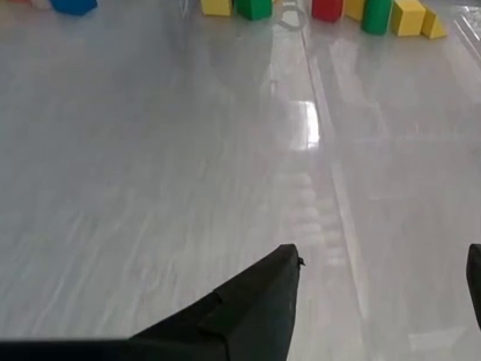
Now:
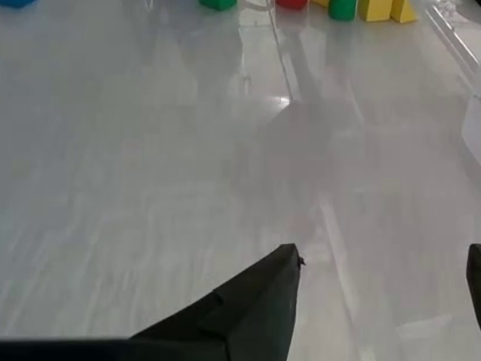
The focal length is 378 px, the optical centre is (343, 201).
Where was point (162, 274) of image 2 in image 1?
[201, 267]
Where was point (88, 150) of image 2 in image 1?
[137, 150]
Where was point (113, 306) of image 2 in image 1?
[157, 293]
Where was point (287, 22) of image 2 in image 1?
[319, 32]
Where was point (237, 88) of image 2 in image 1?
[273, 97]
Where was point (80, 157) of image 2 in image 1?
[130, 156]
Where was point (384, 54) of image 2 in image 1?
[413, 69]
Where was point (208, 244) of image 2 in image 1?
[243, 242]
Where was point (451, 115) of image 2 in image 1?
[476, 130]
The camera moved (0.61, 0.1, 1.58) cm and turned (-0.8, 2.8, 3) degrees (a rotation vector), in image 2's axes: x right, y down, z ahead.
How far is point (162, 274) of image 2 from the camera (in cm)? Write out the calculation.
In image 1: (201, 267)
Lens distortion: small
Corrected for the turn = (201, 267) rotated by (0.8, -2.8, -3) degrees = (184, 271)
Parallax in x = 184 − 162 = 22 px
Pixels from centre = 184 − 343 = -159 px
Depth = (focal length × move right − pixels from centre × move ahead) / parallax = (378 × 0.61 − (-159) × 1.58) / 22 = (230.58 − (-251.22)) / 22 = 481.8 / 22 = 21.9 cm
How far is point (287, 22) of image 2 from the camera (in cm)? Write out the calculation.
In image 1: (319, 32)
Lens distortion: small
Corrected for the turn = (319, 32) rotated by (0.8, -2.8, -3) degrees = (291, 27)
Parallax in y = 27 − 22 = 5 px, too small to triangulate
Depth by eye ≈ 41.4 cm
